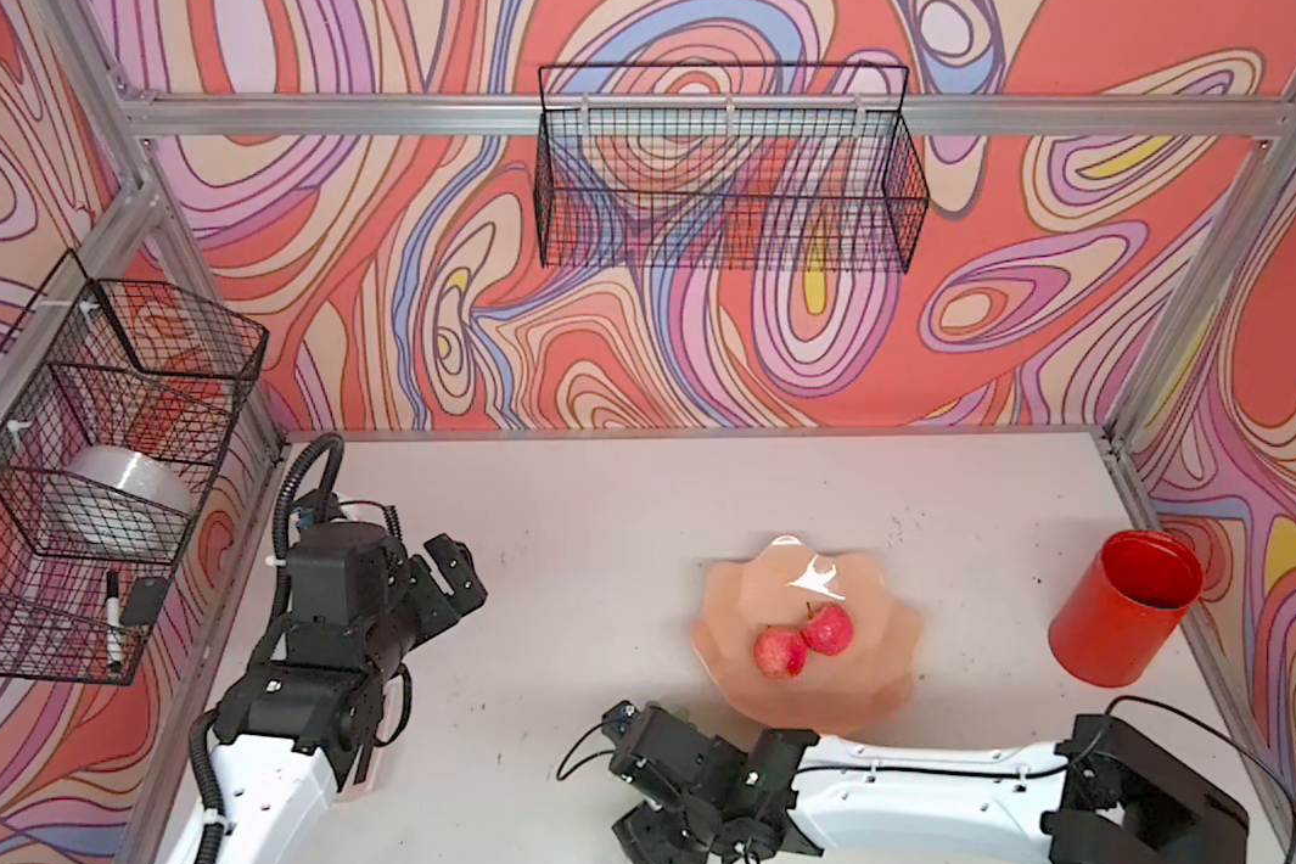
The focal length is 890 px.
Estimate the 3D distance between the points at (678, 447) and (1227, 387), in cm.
68.5
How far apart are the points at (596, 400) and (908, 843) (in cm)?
80.6
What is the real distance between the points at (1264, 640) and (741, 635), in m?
0.583
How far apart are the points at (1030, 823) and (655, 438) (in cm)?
86.3
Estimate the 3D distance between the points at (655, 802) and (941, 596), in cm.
52.1
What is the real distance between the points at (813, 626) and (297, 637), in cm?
56.5
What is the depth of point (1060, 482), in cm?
120.5
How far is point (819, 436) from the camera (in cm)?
127.5
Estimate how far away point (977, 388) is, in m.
1.235
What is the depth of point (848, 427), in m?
1.271
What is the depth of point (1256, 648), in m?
1.015
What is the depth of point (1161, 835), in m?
0.497
